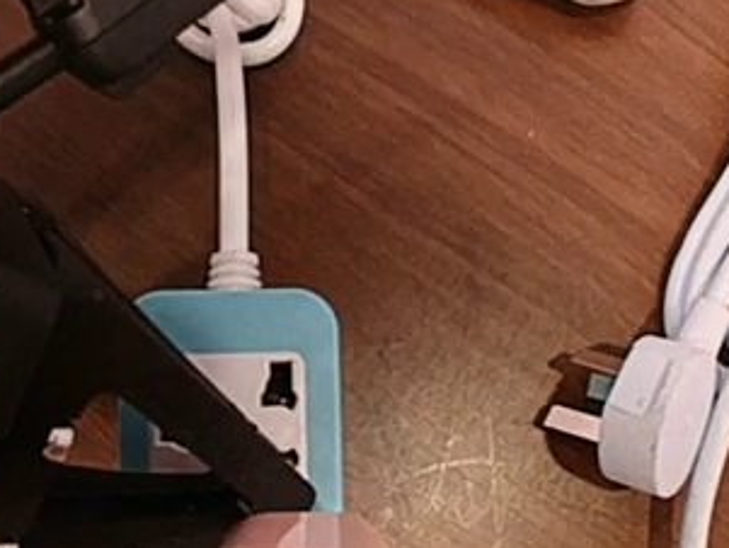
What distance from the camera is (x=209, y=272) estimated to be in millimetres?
198

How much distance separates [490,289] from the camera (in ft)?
0.706

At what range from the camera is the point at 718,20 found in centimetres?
24.1

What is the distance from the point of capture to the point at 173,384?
0.119m

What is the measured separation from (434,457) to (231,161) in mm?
90

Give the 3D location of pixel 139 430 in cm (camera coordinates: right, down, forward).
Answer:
(-5.0, 3.5, 17.7)

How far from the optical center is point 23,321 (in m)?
0.084

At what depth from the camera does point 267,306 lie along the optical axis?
0.178 m

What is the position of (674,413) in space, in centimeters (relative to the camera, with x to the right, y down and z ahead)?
(6.9, 3.1, 17.3)

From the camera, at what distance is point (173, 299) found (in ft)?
0.580

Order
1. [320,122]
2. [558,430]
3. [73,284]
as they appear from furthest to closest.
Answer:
[320,122]
[558,430]
[73,284]

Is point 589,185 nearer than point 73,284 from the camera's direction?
No

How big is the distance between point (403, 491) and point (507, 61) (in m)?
0.123

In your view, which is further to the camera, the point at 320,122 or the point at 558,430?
the point at 320,122

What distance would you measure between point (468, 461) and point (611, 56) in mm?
125

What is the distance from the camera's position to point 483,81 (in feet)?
0.751

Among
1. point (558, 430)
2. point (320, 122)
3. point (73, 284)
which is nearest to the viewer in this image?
point (73, 284)

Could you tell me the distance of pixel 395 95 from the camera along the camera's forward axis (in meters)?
0.226

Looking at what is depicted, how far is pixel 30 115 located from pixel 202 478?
0.401 ft

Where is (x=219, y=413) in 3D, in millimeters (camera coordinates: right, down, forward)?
(-23, 22, 129)

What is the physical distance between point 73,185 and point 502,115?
0.120m

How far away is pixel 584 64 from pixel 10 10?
173 millimetres
